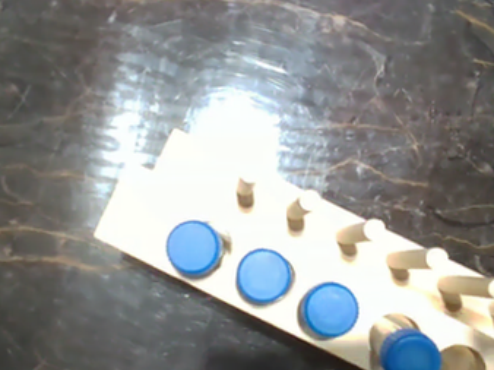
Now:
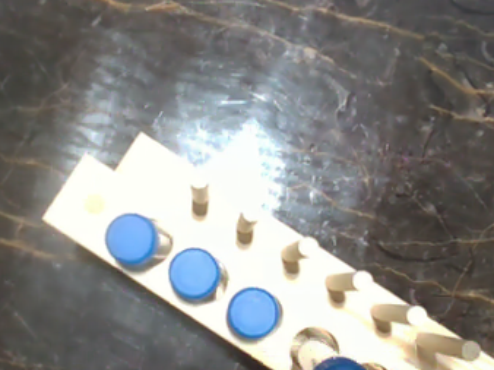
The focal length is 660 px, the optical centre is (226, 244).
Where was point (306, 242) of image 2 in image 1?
[370, 224]
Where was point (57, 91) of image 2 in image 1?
[82, 96]
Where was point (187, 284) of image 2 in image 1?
[258, 288]
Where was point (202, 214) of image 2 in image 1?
[248, 205]
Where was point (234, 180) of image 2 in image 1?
[276, 165]
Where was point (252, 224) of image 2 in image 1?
[308, 212]
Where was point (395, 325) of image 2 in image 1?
[465, 297]
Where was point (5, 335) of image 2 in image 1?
[61, 355]
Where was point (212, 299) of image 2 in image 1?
[282, 298]
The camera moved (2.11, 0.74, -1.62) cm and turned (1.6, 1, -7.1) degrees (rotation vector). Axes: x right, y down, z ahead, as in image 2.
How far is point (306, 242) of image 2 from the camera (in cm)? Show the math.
Same point in image 1: (370, 224)
Lens distortion: small
Corrected for the turn = (370, 224) rotated by (-1.6, -1, 7.1) degrees = (358, 260)
Parallax in x = 358 - 306 = 52 px
Pixels from centre = 358 - 226 = 132 px
Depth = (focal length · move right - pixels from centre · move ahead) / parallax = (660 · 2.11 - 132 · (-1.62)) / 52 = (1392.6 - (-213.84)) / 52 = 1606.44 / 52 = 30.9 cm
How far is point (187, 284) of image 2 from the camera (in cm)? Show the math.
Same point in image 1: (258, 288)
Lens distortion: small
Corrected for the turn = (258, 288) rotated by (-1.6, -1, 7.1) degrees = (240, 309)
Parallax in x = 240 - 187 = 53 px
Pixels from centre = 240 - 226 = 14 px
Depth = (focal length · move right - pixels from centre · move ahead) / parallax = (660 · 2.11 - 14 · (-1.62)) / 53 = (1392.6 - (-22.68)) / 53 = 1415.28 / 53 = 26.7 cm
